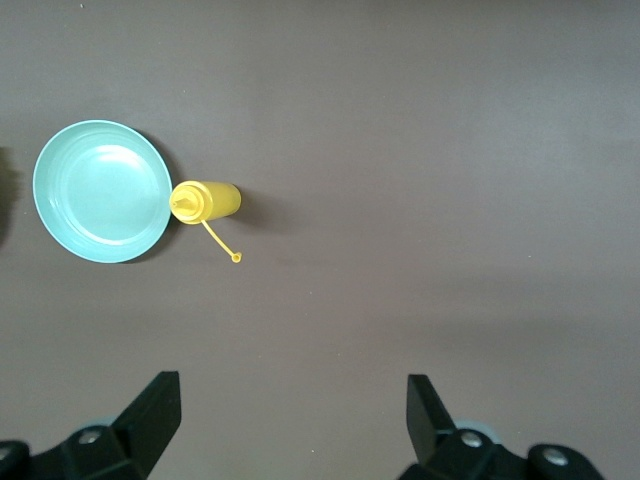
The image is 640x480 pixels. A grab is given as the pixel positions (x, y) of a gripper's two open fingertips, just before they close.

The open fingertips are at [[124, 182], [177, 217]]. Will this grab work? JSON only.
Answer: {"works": false, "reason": "finger_hits_object"}

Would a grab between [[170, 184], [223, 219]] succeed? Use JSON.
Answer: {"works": true}

